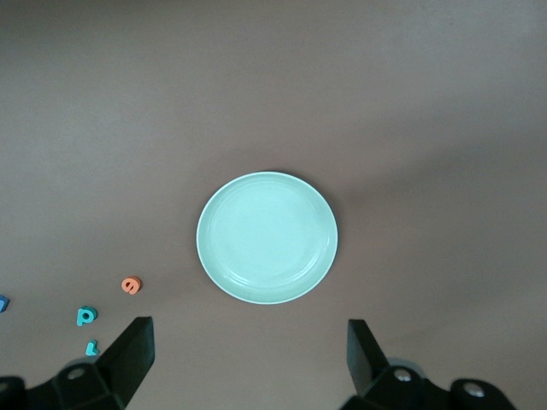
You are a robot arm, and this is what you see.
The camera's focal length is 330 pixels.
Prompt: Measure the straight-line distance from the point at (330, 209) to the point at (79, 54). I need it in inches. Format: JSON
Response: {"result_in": 15.1}

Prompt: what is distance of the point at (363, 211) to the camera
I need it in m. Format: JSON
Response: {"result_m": 0.482}

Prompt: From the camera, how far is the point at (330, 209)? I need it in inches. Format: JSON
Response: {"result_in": 17.9}

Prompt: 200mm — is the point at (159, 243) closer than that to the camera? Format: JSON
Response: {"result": false}

